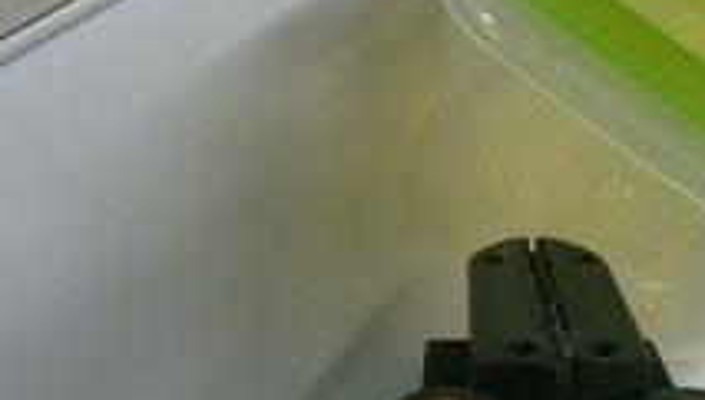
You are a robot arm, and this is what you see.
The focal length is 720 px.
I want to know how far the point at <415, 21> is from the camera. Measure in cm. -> 15.8
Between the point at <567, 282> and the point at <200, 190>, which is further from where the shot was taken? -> point at <200, 190>
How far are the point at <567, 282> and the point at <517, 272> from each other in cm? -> 0.7
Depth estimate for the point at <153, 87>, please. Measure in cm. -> 14.2
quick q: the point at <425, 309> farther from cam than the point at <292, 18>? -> no
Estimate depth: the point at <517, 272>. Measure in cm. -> 9.6
